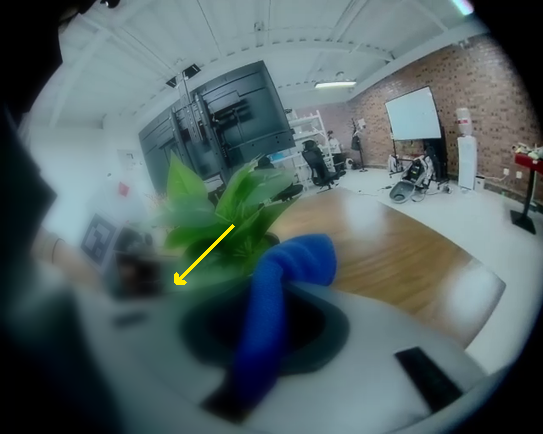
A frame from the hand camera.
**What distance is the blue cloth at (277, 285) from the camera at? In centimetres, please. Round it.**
Estimated at 9 centimetres.

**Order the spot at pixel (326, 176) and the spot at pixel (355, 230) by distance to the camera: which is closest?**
Pretty sure it's the spot at pixel (355, 230).

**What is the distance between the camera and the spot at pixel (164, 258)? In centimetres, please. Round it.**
Roughly 12 centimetres.

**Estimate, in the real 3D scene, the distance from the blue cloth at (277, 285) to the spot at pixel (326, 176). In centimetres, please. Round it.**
Straight line: 232 centimetres.

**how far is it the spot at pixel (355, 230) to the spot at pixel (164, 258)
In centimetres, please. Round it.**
They're about 33 centimetres apart.

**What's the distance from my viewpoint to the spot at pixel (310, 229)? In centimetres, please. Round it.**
Looks like 31 centimetres.

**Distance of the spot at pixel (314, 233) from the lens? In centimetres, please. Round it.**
Estimated at 29 centimetres.

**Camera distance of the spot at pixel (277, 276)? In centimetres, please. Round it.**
That's 9 centimetres.

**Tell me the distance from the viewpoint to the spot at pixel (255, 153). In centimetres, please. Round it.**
Approximately 73 centimetres.

